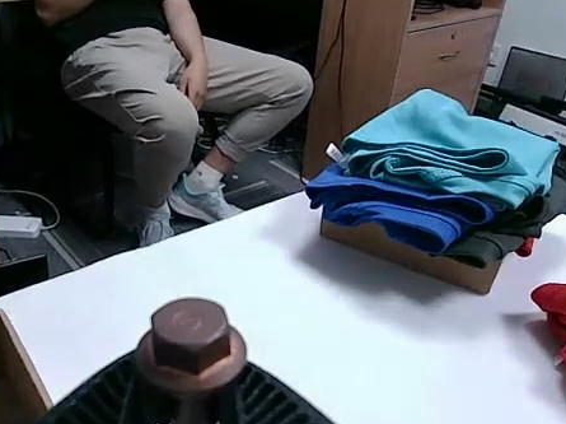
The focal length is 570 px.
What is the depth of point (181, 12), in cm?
166.8
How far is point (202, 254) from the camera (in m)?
0.50
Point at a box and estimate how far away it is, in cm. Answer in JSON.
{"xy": [368, 237], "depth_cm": 49.8}
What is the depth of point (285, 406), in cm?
10.9
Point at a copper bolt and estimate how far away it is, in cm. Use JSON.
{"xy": [190, 355], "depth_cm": 11.3}
